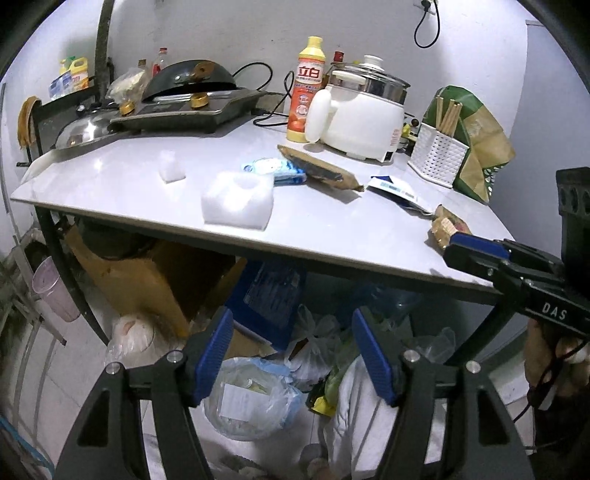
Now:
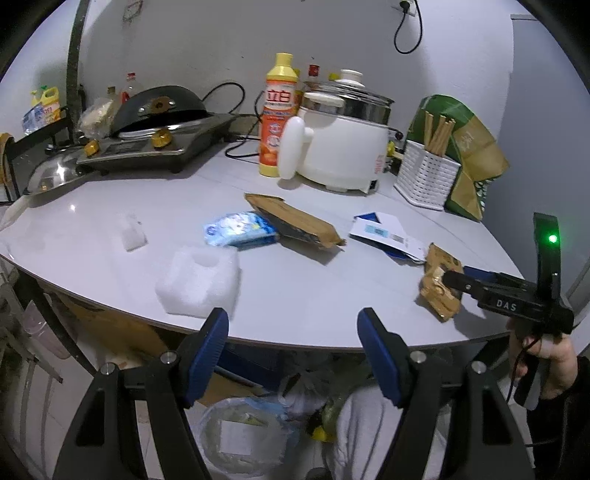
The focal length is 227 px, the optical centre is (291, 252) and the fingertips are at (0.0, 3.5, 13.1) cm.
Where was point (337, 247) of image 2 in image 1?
[356, 193]
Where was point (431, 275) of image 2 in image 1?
[439, 222]
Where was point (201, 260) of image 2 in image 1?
[241, 182]
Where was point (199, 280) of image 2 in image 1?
[238, 196]
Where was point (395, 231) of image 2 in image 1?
[407, 190]
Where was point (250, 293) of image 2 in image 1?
[281, 216]
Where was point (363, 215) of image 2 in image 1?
[378, 176]
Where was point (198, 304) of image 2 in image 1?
[237, 212]
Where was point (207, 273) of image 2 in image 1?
[246, 192]
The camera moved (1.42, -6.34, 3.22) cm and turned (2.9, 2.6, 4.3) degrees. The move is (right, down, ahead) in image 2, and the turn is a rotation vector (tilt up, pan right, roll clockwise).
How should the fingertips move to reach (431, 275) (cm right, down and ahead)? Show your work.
Same point in image 1: (439, 222)
Lens distortion: too large to triangulate
Estimated depth ≈ 21.7 cm
Right of the camera ≈ 15.5 cm
Down from the camera ≈ 2.5 cm
From the fingertips = (right, down, depth) - fingertips = (15.5, 2.5, 21.7) - (0.0, 3.5, 13.1) = (15.5, -1.0, 8.6) cm
Between the fingers? no
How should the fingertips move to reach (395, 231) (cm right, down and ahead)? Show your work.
Same point in image 1: (407, 190)
Lens distortion: too large to triangulate
Estimated depth ≈ 30.5 cm
Right of the camera ≈ 15.1 cm
Down from the camera ≈ -3.0 cm
From the fingertips = (right, down, depth) - fingertips = (15.1, -3.0, 30.5) - (0.0, 3.5, 13.1) = (15.1, -6.5, 17.4) cm
Between the fingers? no
